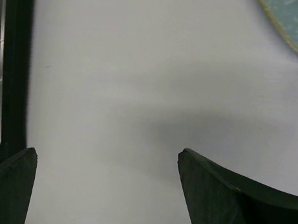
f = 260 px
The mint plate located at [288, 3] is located 20.1 centimeters from the end effector's fingertips.
